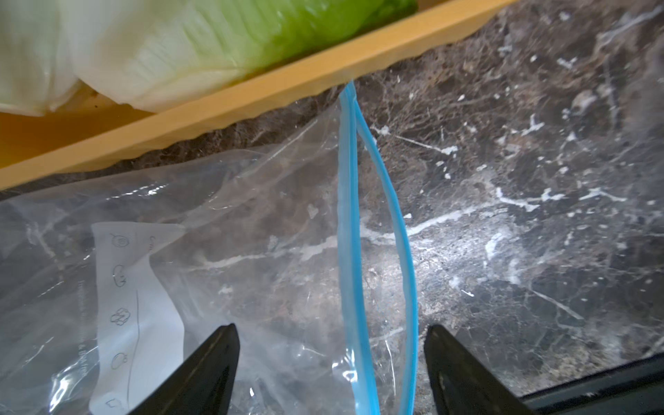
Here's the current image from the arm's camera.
> How much distance separates the camera from the point at (340, 113)?
Roughly 16.6 centimeters.
> Guess how far the point at (520, 246) is from the lens.
The camera is 17.1 centimeters from the point at (520, 246).
> Is the point at (299, 20) nearer than 20 centimeters to the camera or not?
Yep
> please estimate depth for the point at (466, 80)
16.0 centimeters or so.
> Work out how far the point at (55, 292) is from the camera's viewpoint.
Its depth is about 19.5 centimeters.
> Give the depth of the point at (245, 380) relative to the camera.
Estimated at 19.6 centimeters.
> Using depth, how far is the point at (340, 113) from the point at (479, 387)?
Approximately 15.3 centimeters.
